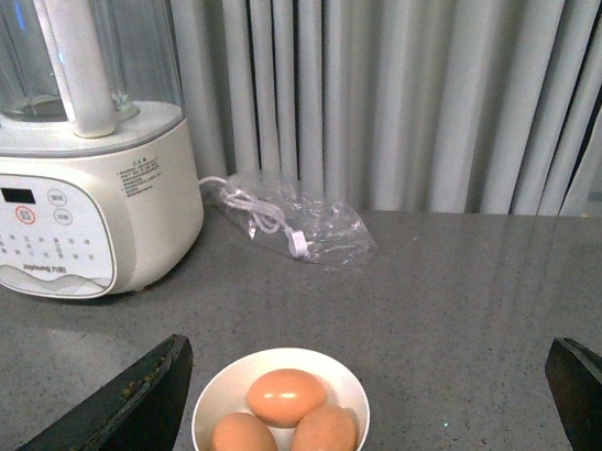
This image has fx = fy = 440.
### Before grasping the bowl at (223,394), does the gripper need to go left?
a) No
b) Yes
b

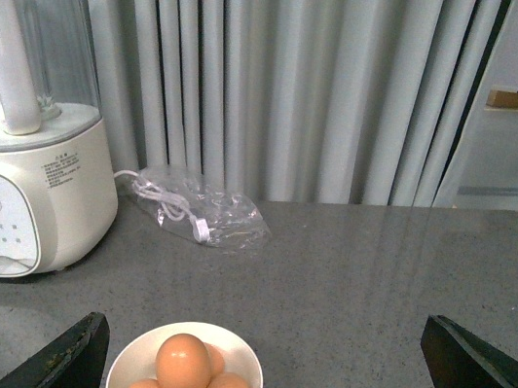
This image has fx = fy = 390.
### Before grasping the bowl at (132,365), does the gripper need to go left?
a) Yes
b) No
a

